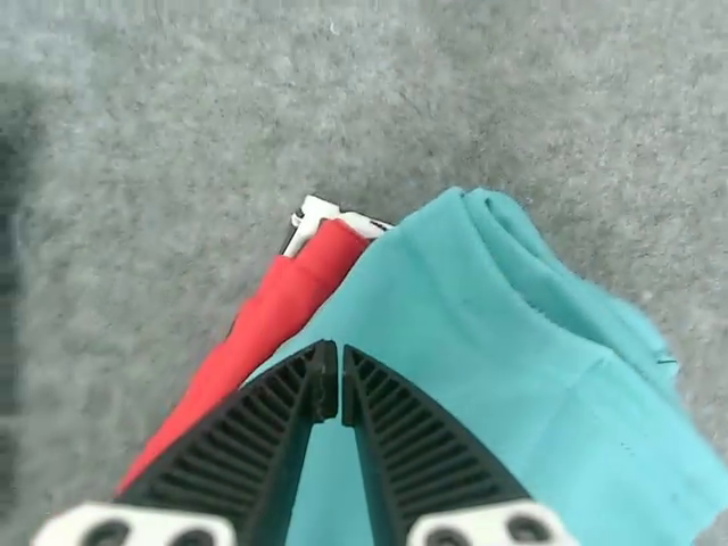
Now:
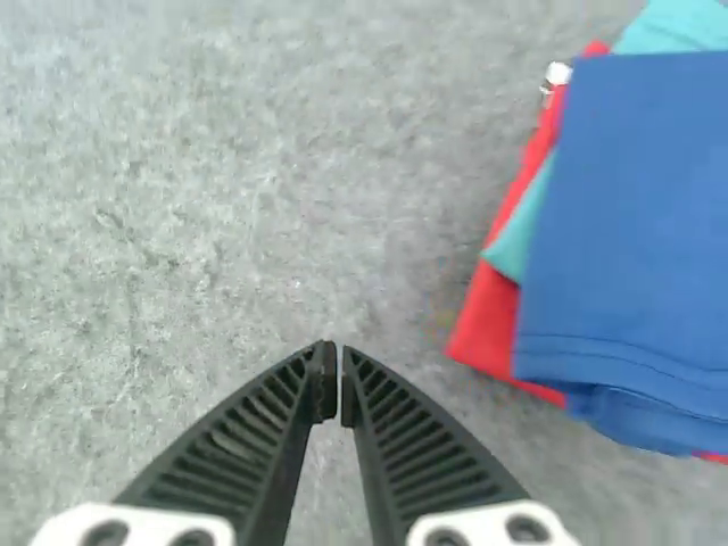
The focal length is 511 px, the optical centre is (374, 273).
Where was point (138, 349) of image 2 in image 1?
out of view
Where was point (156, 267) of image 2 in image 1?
out of view
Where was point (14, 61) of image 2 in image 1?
out of view
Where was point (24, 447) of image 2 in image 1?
out of view
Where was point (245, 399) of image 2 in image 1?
on the gripper
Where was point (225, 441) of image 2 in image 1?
on the gripper
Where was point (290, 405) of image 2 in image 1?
on the gripper
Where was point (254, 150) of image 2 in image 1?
out of view
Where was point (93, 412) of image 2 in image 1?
out of view
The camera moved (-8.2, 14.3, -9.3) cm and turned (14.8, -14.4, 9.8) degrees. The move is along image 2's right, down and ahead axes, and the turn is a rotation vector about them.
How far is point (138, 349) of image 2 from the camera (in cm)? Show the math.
Match in image 1: out of view, so can't triangulate
Estimated depth ≈ 26.3 cm
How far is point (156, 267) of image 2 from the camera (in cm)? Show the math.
Match in image 1: out of view, so can't triangulate
Estimated depth ≈ 27.5 cm
